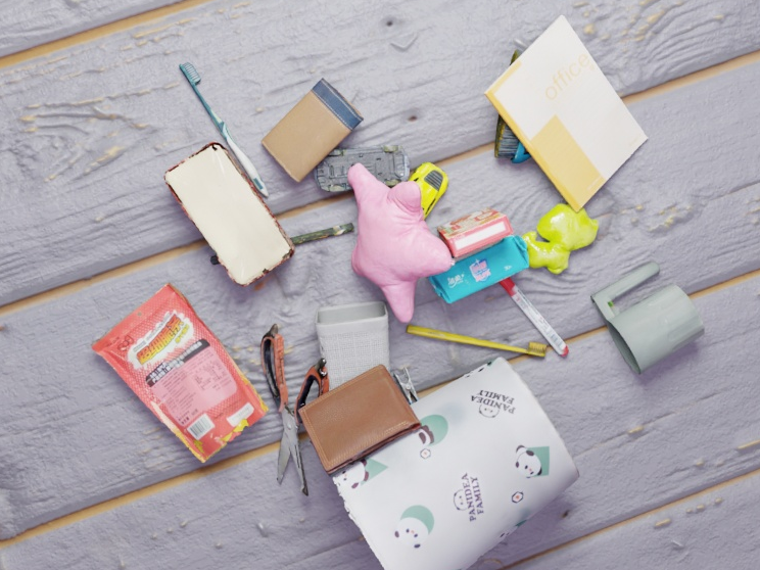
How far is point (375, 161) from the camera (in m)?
1.167
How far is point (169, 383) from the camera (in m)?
1.143
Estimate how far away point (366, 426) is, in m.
1.092
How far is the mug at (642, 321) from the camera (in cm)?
124.8
